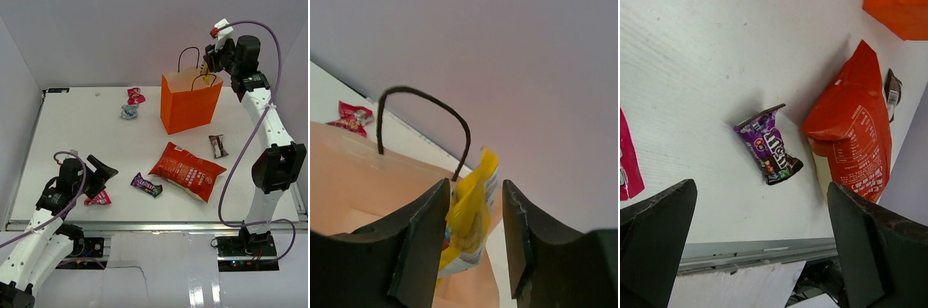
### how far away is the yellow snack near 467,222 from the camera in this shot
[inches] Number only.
5.8

